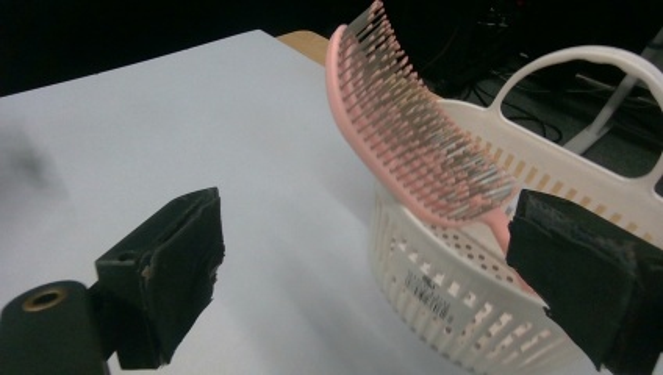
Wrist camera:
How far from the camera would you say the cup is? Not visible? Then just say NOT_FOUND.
NOT_FOUND
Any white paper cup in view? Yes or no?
no
Give a pixel on the basket, and its distance along the optical axis in millimetres. Not visible? Then just say NOT_FOUND.
(460, 305), 161mm
Find the hairbrush. Give the pixel, then the depth in millimetres. Not visible? Then just say NOT_FOUND.
(407, 133), 164mm
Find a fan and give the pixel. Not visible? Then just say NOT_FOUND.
NOT_FOUND
